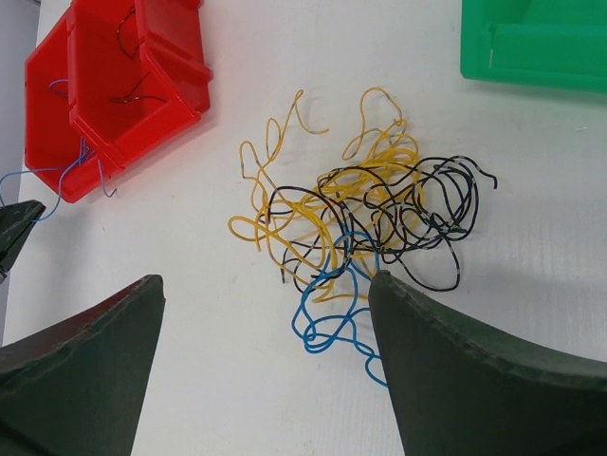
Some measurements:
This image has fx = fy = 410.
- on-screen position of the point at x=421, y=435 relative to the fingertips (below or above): below
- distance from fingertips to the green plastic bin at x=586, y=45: 0.171m
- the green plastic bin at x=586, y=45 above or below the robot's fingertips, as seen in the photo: above
